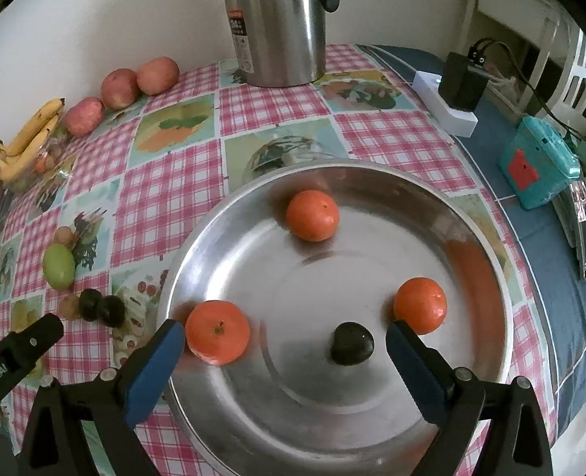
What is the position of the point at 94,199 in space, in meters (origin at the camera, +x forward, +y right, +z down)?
(0.225, -0.235, -0.050)

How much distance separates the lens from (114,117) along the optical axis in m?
0.32

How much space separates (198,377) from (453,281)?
0.621ft

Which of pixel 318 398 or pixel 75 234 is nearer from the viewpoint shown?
pixel 318 398

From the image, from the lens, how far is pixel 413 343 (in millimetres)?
83

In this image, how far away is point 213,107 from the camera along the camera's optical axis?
0.27 meters

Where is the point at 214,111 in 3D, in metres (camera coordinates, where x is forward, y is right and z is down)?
(0.267, -0.095, -0.157)

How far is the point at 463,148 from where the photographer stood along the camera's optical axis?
0.23m

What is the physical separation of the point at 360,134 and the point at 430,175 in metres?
0.08

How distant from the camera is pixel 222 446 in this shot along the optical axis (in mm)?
100

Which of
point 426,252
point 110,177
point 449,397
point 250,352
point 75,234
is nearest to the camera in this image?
point 449,397

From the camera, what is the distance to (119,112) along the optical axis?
32.0cm

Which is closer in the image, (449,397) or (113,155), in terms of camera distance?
(449,397)

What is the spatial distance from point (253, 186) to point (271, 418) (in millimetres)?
157

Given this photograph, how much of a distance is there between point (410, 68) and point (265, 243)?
0.37 metres

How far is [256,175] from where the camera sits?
214 millimetres

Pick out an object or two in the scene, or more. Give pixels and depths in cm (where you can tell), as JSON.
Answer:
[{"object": "steel thermos jug", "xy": [280, 26]}, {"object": "round steel plate", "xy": [487, 257], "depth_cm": 13.5}, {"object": "teal box", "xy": [537, 166]}]

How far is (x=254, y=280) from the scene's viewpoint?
0.17 m
